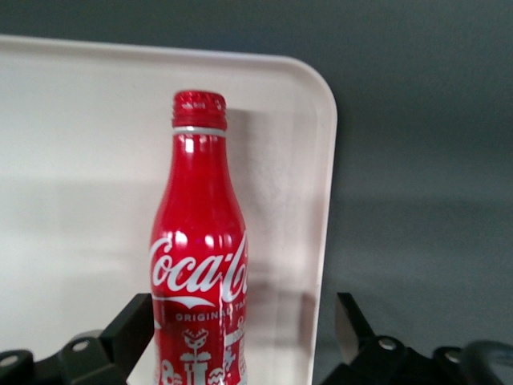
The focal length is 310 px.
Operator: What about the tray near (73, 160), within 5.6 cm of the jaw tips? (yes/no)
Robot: No.
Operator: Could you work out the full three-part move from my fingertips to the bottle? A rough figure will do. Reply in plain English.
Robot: Should be 2 cm to the left, 3 cm up and 2 cm back.
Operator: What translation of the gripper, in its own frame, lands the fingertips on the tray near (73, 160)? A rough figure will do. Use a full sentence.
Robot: Move 11 cm to the left, 7 cm up and 5 cm forward.
